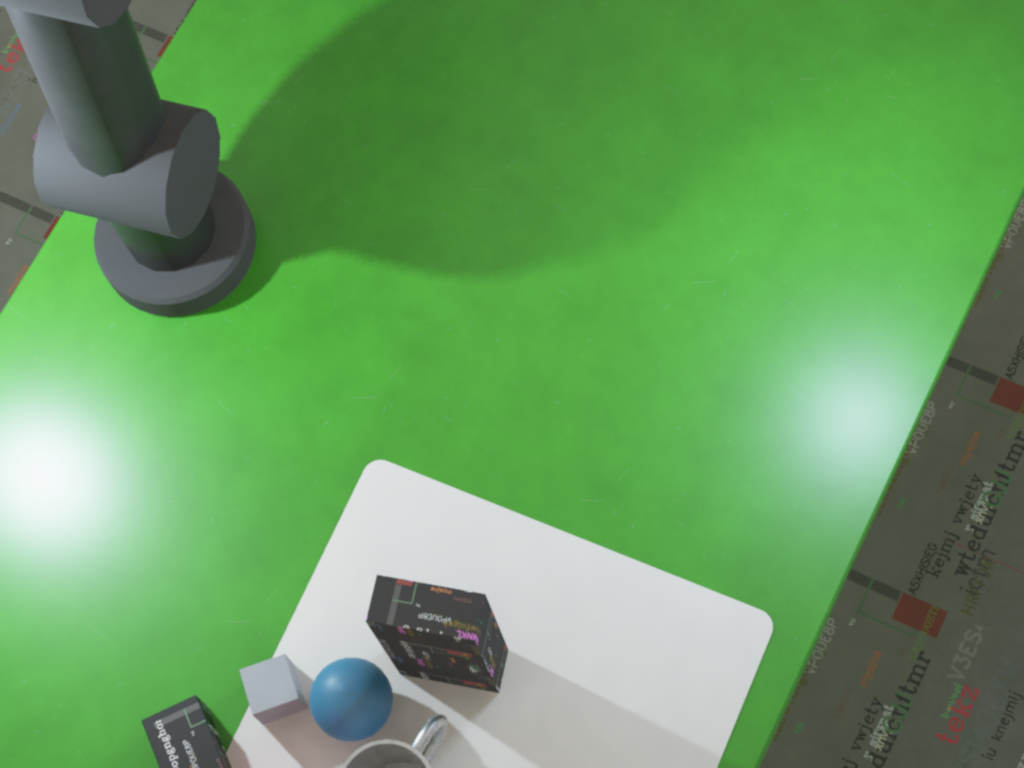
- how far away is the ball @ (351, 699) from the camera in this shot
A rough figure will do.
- The camera is 1.6 m from the ball @ (351, 699).
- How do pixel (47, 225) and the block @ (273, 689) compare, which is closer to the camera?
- the block @ (273, 689)
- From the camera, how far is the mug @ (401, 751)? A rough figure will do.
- Estimated at 1.6 m.
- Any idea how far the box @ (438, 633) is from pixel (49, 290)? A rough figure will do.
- The distance is about 0.6 m.
